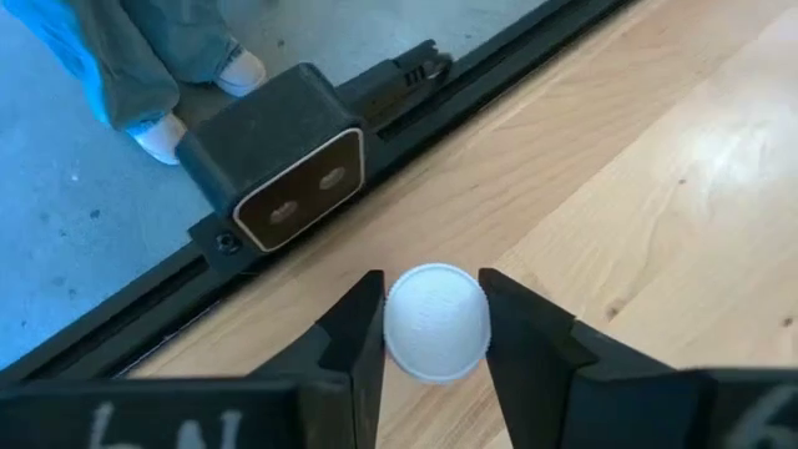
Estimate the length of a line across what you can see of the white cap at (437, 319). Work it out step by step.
True size ≈ 2.7 cm
Edges: (437, 263), (437, 382)
Apparent size = 382 − 263 = 119 px
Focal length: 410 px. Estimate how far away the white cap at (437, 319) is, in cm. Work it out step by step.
Distance = focal length × true size ÷ apparent size = 410 × 2.7 ÷ 119 = 9.3 cm
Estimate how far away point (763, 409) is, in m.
0.04
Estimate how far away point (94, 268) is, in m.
0.91
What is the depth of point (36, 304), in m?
0.88
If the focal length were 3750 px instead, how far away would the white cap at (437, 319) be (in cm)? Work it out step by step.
Distance = focal length × true size ÷ apparent size = 3750 × 2.7 ÷ 119 = 85.1 cm
